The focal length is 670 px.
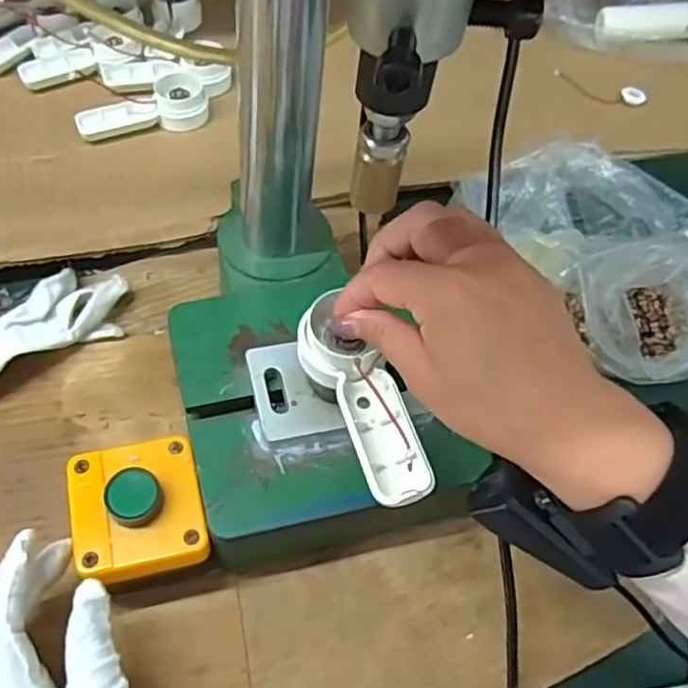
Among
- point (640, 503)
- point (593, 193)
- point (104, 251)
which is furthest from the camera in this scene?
point (593, 193)

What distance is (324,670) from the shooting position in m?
0.36

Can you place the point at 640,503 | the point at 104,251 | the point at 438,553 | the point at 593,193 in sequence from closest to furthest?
1. the point at 640,503
2. the point at 438,553
3. the point at 104,251
4. the point at 593,193

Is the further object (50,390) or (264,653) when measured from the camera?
(50,390)

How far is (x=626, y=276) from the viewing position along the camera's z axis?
45.1cm

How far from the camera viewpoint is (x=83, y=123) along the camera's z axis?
543 millimetres

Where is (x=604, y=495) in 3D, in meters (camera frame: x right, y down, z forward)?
(0.097, 0.057, 0.259)

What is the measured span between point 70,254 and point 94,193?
0.06 m

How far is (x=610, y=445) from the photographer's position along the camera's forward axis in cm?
25.9

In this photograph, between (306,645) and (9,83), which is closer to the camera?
(306,645)

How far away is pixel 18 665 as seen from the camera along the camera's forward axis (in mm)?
275

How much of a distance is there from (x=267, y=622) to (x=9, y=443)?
19.6 cm

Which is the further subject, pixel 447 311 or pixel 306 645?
pixel 306 645

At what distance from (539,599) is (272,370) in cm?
20.3

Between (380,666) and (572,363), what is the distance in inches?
8.13

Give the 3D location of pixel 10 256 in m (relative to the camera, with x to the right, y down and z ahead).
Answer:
(-0.242, -0.064, 0.464)

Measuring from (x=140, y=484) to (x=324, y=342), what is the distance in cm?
12.1

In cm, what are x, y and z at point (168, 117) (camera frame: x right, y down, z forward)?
(-14.9, -19.2, 55.7)

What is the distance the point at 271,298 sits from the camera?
0.42 m

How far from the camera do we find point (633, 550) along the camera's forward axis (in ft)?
0.86

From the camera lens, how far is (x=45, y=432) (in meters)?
0.41

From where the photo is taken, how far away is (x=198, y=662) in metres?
0.36

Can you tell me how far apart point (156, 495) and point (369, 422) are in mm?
116
